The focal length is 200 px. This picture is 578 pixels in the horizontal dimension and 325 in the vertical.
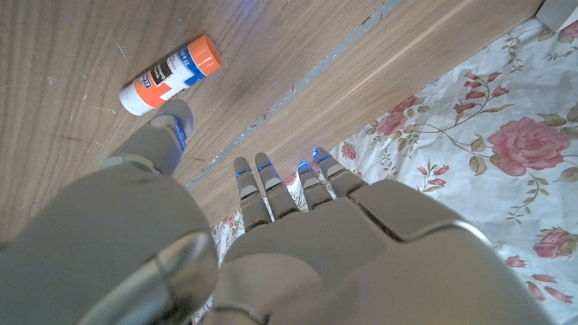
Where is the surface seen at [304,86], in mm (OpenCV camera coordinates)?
(29, -106, 288)

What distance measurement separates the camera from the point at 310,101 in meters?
0.325

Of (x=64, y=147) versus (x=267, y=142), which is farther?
(x=267, y=142)

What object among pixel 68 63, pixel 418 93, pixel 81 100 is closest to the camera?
pixel 68 63

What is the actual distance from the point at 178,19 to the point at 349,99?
0.283m

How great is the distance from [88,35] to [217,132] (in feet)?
0.537

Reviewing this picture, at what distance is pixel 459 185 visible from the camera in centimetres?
34.7

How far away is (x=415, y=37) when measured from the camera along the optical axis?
285 millimetres

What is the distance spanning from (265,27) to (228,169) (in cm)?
27.2

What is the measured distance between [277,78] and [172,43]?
12.1cm

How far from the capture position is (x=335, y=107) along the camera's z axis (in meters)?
0.366

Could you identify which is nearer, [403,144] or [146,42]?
[146,42]

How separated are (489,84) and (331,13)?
0.348 meters

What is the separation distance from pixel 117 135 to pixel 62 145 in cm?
5.3

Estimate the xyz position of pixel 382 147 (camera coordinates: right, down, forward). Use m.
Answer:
(0.214, -0.039, 0.442)

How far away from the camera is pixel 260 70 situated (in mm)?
239

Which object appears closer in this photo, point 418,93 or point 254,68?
point 254,68

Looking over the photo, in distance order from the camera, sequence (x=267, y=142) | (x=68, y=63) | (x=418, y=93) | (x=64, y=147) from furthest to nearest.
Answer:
1. (x=418, y=93)
2. (x=267, y=142)
3. (x=64, y=147)
4. (x=68, y=63)

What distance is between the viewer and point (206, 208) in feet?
1.840

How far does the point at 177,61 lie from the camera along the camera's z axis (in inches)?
6.92

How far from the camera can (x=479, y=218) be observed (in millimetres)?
326

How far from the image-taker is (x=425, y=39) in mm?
296

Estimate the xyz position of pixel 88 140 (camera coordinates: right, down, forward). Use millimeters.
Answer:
(-226, -28, 234)
